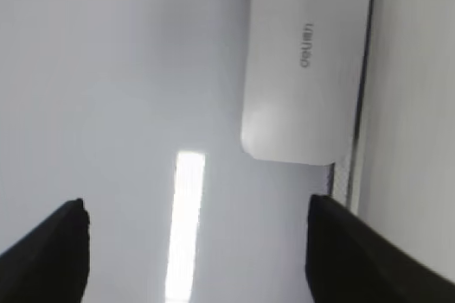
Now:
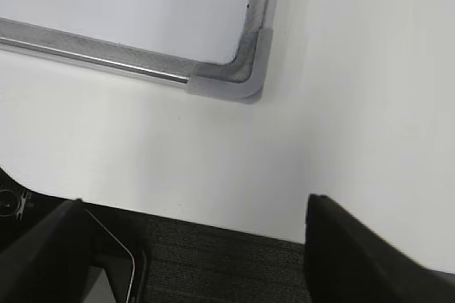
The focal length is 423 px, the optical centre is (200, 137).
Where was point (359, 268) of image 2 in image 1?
on the gripper
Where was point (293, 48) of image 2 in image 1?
out of view
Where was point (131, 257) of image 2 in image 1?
hidden
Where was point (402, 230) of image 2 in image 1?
out of view
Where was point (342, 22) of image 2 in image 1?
hidden
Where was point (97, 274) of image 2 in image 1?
hidden
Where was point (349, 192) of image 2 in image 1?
out of view
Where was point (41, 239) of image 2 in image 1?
on the gripper
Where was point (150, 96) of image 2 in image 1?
out of view
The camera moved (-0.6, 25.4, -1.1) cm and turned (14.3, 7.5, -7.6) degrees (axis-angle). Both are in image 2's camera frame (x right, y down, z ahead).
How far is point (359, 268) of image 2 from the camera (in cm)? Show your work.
In image 1: it moves with the camera, so can't triangulate
Depth ≈ 8.8 cm
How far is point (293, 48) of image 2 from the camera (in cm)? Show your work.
In image 1: out of view, so can't triangulate
Depth ≈ 27.4 cm
